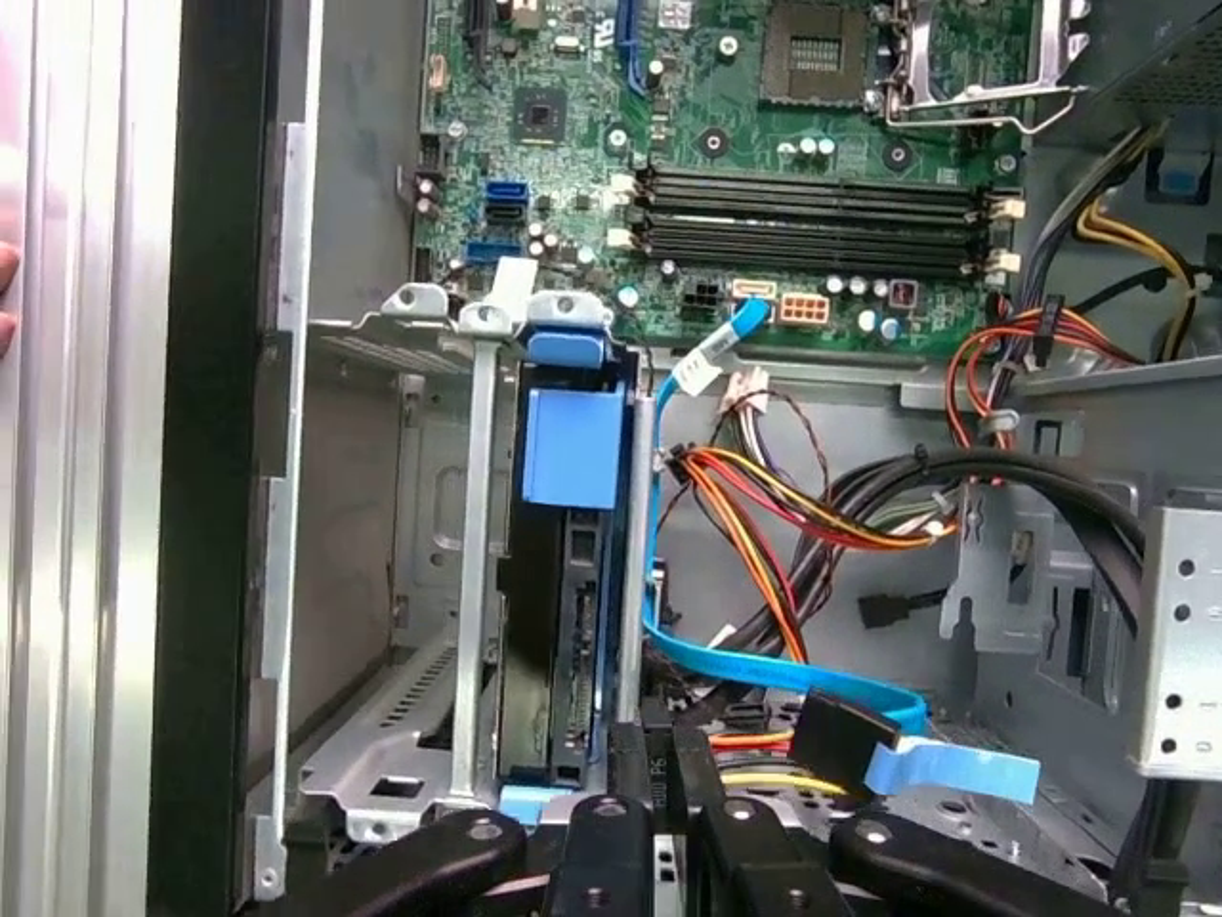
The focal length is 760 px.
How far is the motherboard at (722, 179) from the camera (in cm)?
30.8
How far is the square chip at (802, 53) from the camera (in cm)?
30.9
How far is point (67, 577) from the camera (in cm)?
33.6
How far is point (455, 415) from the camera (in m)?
0.327
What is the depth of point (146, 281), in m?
0.330
